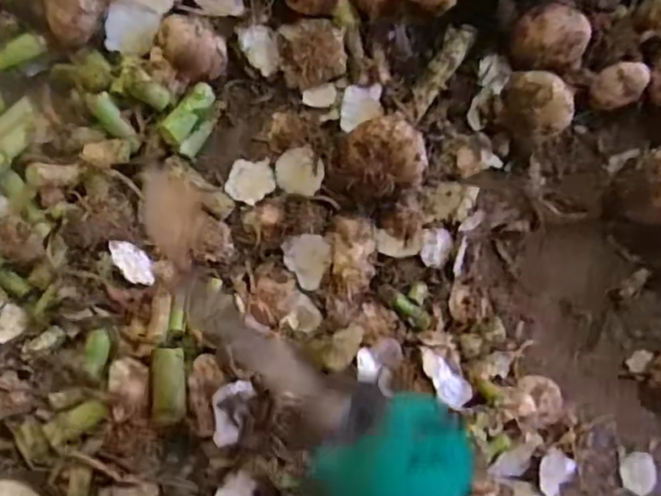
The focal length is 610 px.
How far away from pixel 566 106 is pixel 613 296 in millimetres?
171

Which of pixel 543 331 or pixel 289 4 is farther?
pixel 543 331

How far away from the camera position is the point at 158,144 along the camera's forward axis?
18.30 inches

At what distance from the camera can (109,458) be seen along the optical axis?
1.368 feet

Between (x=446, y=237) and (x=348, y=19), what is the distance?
0.630 ft

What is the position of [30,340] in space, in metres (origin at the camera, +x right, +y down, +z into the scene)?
(-0.220, 0.068, 0.416)

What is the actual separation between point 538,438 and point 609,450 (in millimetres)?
68

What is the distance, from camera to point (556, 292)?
0.563 m

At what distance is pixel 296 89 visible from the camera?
19.89 inches

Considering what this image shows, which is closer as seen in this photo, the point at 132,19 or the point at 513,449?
the point at 132,19

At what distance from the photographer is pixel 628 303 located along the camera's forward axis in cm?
56.5

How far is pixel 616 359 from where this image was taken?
22.34 inches

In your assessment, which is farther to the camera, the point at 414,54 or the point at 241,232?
the point at 414,54

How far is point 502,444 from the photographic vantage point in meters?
0.507

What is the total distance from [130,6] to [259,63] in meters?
0.110

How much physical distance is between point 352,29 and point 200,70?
0.127 m

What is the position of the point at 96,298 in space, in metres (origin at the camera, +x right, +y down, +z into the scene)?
(-0.174, 0.038, 0.429)

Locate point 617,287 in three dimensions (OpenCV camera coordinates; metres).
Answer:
(0.239, 0.034, 0.565)

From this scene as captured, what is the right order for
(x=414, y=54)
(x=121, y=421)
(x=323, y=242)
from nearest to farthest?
(x=121, y=421) < (x=323, y=242) < (x=414, y=54)

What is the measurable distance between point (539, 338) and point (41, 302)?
41.0cm

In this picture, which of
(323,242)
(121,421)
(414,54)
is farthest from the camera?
(414,54)

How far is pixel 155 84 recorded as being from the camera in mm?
446

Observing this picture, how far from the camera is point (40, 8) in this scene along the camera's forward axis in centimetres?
43.6
